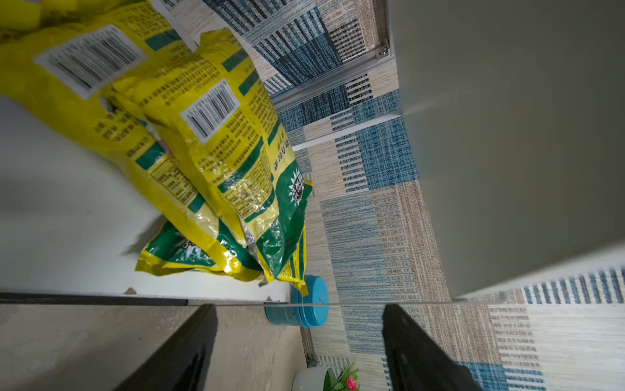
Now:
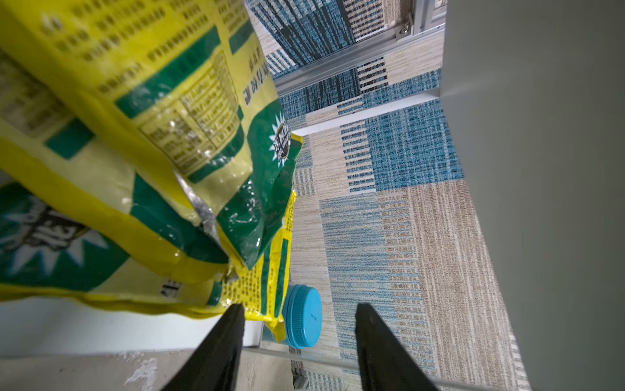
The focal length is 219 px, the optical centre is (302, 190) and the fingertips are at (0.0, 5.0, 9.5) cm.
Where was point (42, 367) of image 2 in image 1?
[128, 335]
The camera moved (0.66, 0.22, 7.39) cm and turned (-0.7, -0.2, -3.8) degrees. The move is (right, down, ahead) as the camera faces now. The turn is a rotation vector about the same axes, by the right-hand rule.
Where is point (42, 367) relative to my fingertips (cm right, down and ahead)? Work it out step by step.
In image 1: (128, 335)
Lens distortion: small
Without the rotation = (128, 335) rotated by (0.7, 0.2, 3.8) degrees = (122, 319)
Shift in x = 122 - 42 = 80 px
Pixels from centre = 122 - 302 = -180 px
Depth = (focal length * move right - pixels from centre * move ahead) / shift = (219 * 0.66 - (-180) * 7.39) / 80 = (144.54 - (-1330.2)) / 80 = 1474.74 / 80 = 18.4 cm
Right of the camera ≈ -21.9 cm
Down from the camera ≈ 14.1 cm
Offset = (right, down, depth) - fingertips = (-21.9, 14.1, 18.4) - (0.0, 5.0, 9.5) = (-21.9, 9.1, 8.9) cm
Between the fingers? no
